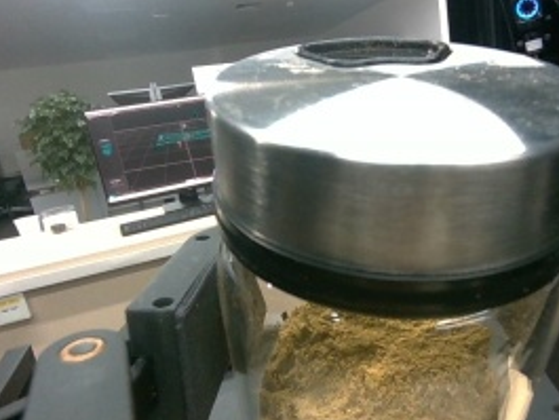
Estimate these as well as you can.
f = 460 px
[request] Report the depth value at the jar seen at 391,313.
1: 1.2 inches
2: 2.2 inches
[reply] 2
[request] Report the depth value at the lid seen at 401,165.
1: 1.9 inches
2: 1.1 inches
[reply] 1
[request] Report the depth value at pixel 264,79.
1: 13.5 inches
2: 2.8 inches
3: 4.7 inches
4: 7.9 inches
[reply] 2
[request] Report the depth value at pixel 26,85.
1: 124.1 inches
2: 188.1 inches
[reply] 2
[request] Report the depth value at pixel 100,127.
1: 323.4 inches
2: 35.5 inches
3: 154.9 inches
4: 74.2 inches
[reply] 4
